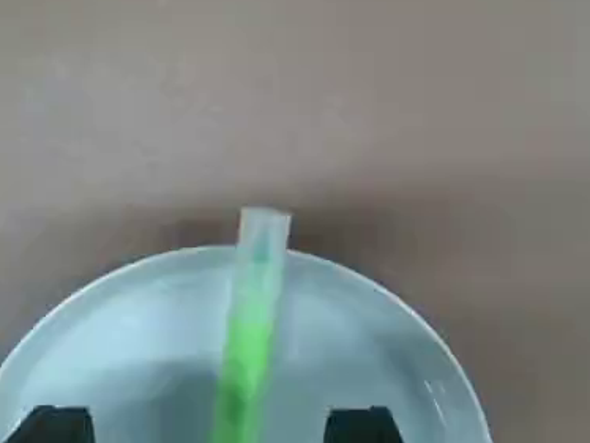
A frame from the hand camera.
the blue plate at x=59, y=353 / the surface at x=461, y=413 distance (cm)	14.2
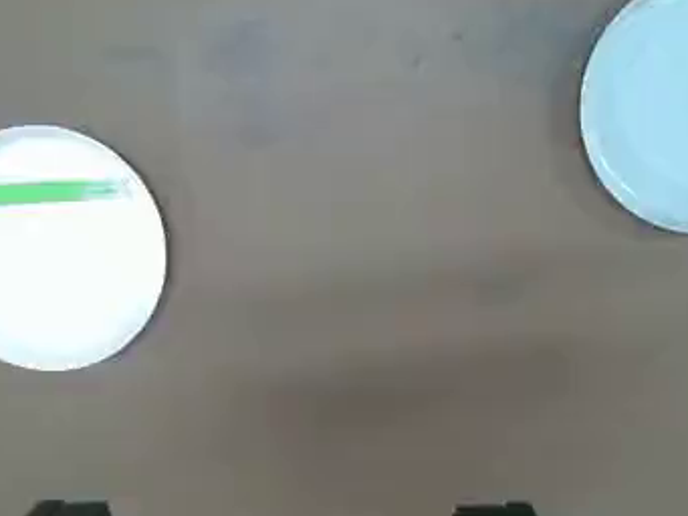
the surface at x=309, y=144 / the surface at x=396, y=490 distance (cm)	27.9
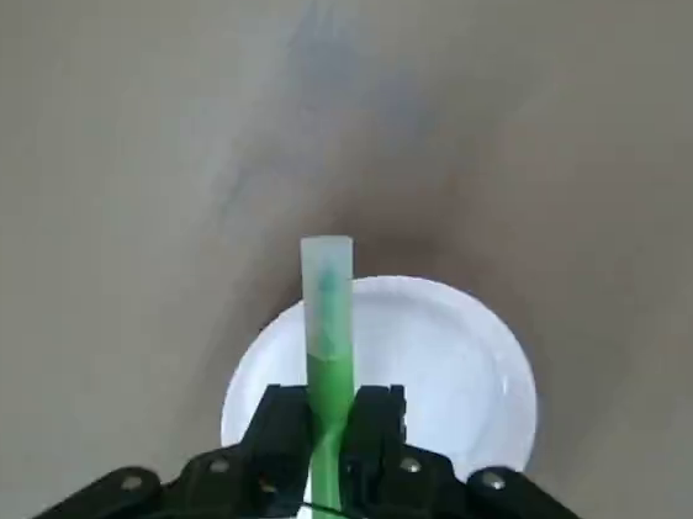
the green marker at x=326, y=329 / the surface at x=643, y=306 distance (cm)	24.6
